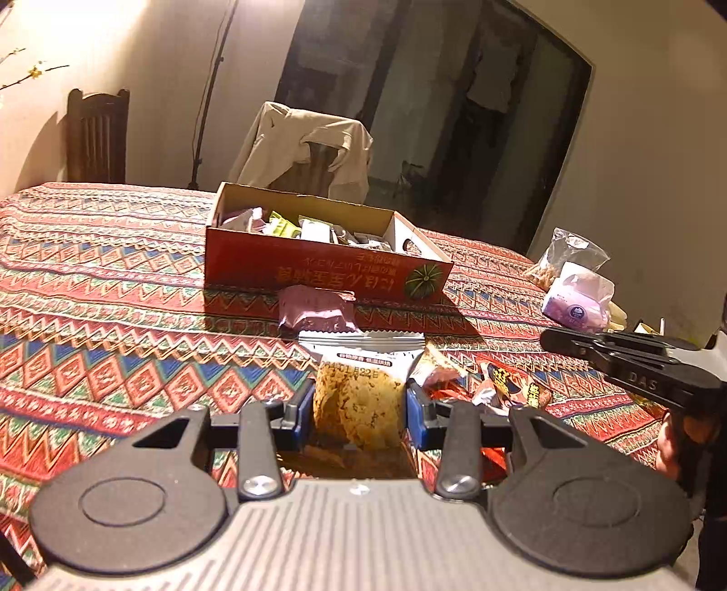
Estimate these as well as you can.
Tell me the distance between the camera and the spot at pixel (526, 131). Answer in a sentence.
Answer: The spot at pixel (526, 131) lies at roughly 2.20 m from the camera.
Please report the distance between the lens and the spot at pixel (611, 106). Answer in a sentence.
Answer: The estimated depth of the spot at pixel (611, 106) from the camera is 2.05 m.
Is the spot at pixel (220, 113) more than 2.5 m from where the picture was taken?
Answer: No
